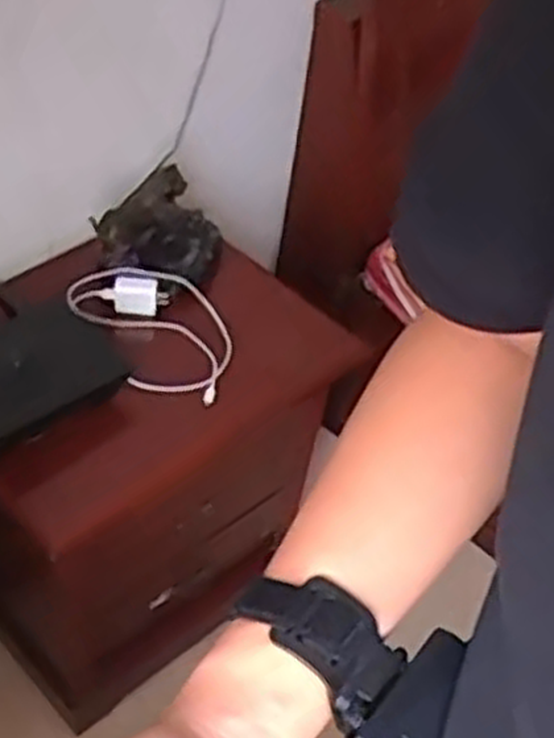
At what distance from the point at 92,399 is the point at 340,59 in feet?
2.387

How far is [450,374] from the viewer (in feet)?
1.409

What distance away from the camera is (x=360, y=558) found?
0.403 m

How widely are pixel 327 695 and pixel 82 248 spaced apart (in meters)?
1.079

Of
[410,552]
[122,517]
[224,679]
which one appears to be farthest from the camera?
[122,517]

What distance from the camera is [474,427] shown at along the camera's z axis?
42.5cm

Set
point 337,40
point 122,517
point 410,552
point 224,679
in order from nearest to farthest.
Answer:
point 224,679 < point 410,552 < point 122,517 < point 337,40

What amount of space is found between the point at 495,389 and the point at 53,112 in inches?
35.82

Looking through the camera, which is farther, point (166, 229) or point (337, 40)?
point (337, 40)

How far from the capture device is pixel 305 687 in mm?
377

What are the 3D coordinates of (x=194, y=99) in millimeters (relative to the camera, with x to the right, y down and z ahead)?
(-117, -359, 1351)

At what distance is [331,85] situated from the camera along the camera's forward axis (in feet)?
5.118

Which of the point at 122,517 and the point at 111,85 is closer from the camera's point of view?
the point at 122,517

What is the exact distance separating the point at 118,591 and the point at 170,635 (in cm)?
16.0

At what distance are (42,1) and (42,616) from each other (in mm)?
746

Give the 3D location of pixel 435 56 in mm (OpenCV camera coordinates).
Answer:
(230, -461, 1562)

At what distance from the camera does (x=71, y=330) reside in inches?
47.33

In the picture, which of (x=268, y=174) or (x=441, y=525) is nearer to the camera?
(x=441, y=525)

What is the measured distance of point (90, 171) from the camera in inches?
51.53

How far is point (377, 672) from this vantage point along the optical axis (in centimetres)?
39.1

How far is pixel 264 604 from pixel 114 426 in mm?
787

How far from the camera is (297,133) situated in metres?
1.582

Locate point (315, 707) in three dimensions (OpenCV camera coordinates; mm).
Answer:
(16, 139, 380)
